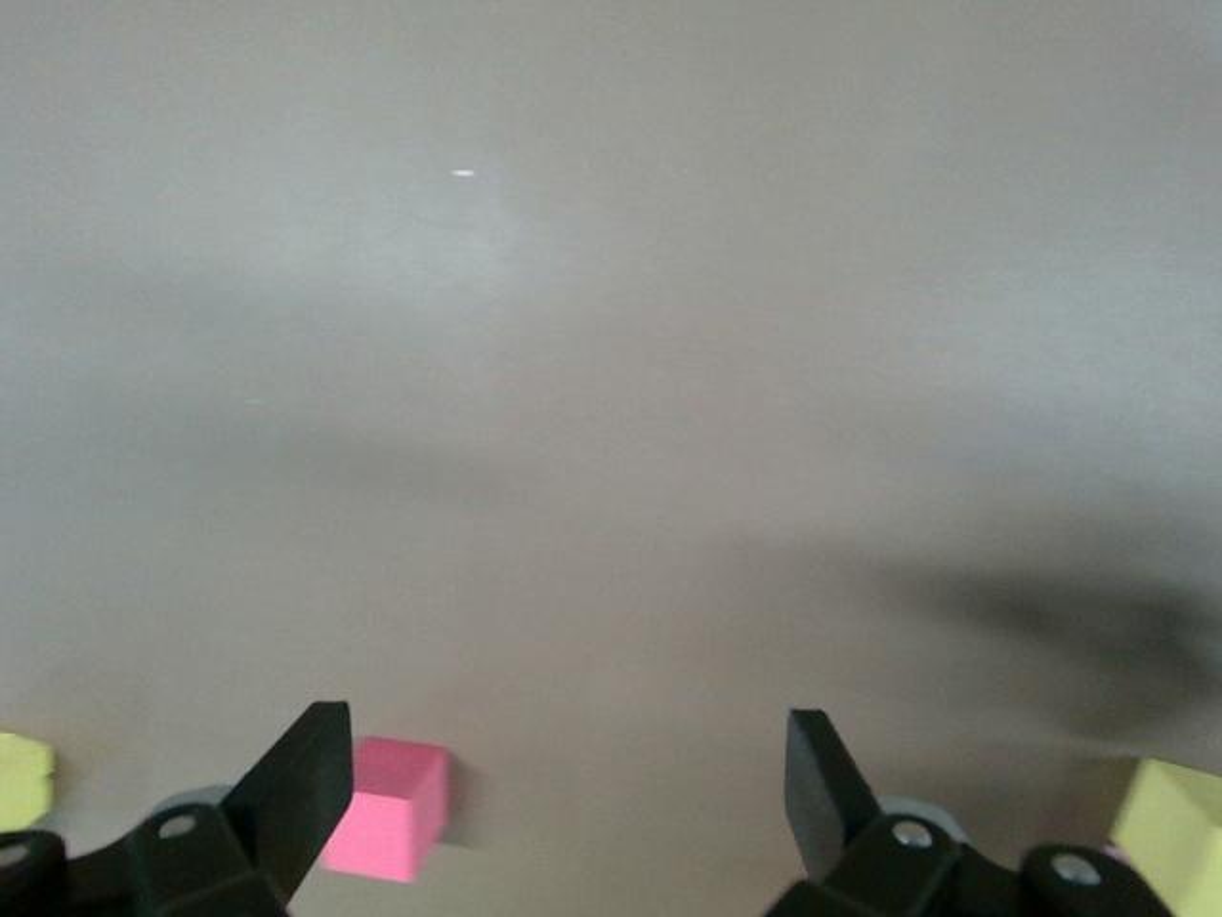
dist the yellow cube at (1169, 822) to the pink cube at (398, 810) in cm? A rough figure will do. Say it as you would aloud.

forty-five centimetres

